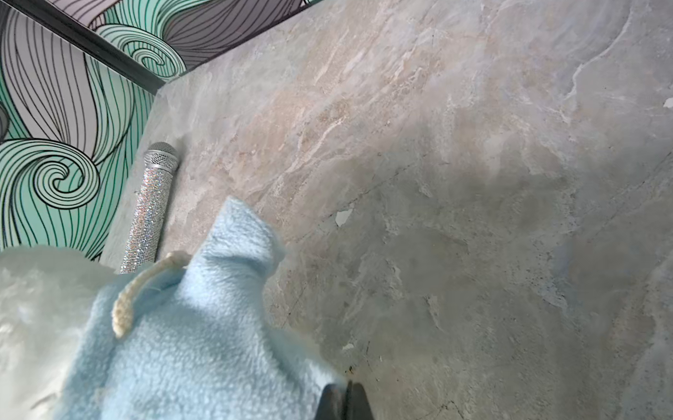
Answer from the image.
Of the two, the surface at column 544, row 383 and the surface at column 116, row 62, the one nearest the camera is the surface at column 544, row 383.
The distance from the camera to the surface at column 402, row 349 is 246 mm.
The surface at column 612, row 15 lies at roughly 236 mm from the camera.
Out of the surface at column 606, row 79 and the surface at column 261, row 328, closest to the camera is the surface at column 261, row 328.
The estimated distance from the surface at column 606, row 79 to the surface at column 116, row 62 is 833 mm.
